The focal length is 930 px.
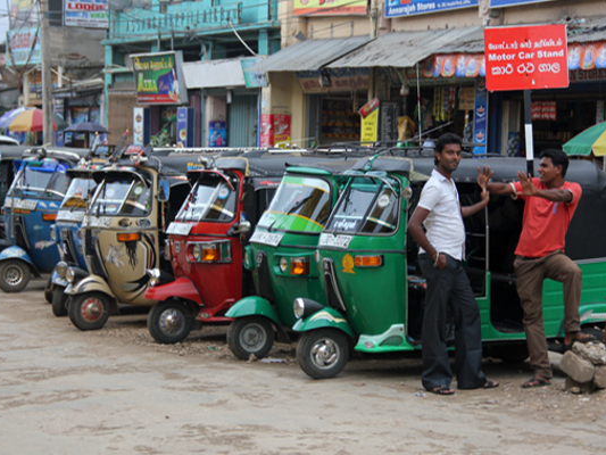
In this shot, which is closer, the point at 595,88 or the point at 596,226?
the point at 596,226

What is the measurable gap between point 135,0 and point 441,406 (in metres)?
26.0

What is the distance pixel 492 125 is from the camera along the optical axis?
1805cm

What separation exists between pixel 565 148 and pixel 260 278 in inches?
268

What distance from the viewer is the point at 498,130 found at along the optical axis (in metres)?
18.0

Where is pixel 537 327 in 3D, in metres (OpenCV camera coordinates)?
(1.98, 0.84, 7.85)

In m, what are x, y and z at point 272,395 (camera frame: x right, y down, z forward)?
(-0.25, 1.34, 7.42)

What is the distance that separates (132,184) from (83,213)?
41.7 inches

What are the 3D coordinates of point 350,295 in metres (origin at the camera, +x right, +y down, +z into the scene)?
(0.41, 0.58, 7.98)

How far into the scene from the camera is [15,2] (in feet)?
132

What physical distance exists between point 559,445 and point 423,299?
2614 millimetres

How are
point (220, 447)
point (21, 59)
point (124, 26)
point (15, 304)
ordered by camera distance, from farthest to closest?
point (21, 59), point (124, 26), point (15, 304), point (220, 447)

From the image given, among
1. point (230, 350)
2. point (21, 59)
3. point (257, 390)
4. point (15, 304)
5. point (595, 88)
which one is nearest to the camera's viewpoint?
point (257, 390)

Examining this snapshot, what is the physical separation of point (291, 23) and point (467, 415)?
1802cm

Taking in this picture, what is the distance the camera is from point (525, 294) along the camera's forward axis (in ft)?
25.8

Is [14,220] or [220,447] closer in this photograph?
[220,447]

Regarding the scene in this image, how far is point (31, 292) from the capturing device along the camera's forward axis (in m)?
14.1

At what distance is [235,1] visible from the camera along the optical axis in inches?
1008

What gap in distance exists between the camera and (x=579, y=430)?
6424 mm

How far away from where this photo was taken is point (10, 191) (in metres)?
14.0

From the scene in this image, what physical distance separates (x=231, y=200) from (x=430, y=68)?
27.9 ft

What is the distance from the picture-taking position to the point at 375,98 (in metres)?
20.6

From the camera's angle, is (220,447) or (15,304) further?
(15,304)
